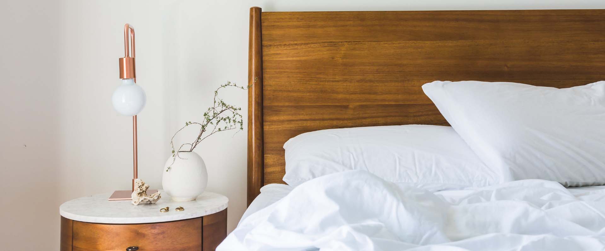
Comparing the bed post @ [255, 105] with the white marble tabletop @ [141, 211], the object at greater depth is the bed post.
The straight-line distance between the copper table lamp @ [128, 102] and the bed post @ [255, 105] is 37 cm.
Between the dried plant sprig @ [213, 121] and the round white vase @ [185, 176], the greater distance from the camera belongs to the dried plant sprig.
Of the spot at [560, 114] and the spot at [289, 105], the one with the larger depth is the spot at [289, 105].
